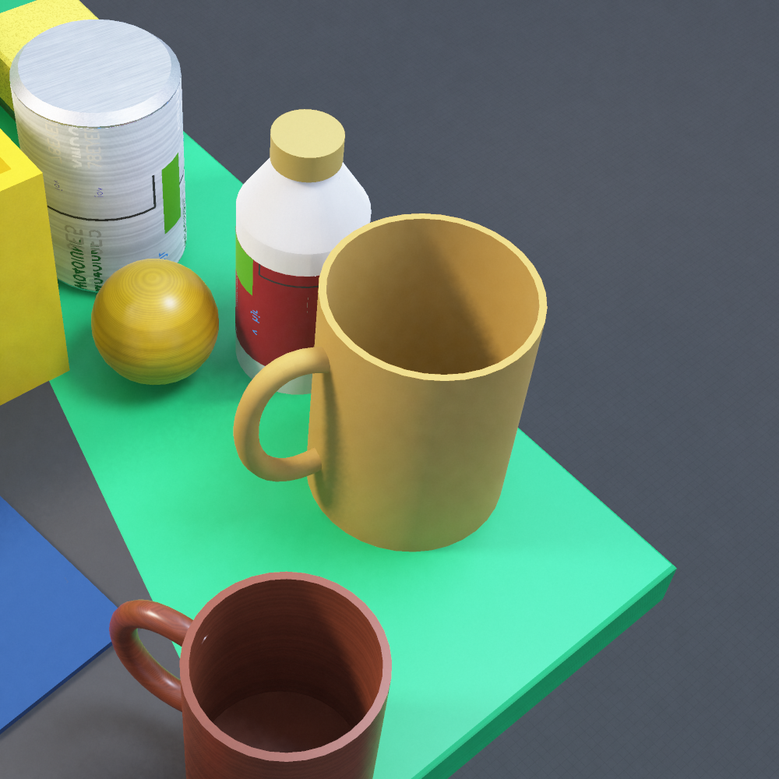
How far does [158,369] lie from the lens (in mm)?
605

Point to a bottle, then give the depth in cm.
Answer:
(290, 237), 56.8 cm

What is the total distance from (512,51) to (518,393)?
1525mm

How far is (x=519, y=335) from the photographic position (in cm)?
56.7

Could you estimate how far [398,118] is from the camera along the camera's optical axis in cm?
185.9

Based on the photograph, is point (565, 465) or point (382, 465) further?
point (565, 465)

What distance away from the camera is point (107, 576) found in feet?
1.866

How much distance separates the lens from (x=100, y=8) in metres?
1.956

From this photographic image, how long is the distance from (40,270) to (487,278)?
7.37 inches

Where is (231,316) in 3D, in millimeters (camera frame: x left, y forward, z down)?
(76, 667, -35)

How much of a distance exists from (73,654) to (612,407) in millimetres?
1096

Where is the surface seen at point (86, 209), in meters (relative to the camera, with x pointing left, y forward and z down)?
(0.136, 0.622, -0.081)

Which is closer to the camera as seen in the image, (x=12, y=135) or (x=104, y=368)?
(x=104, y=368)

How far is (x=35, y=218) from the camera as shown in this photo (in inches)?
22.00

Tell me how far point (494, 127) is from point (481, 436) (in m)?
1.381

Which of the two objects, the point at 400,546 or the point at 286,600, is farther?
the point at 400,546

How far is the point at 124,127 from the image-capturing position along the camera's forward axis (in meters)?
0.591

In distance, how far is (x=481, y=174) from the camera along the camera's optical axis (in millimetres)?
1801
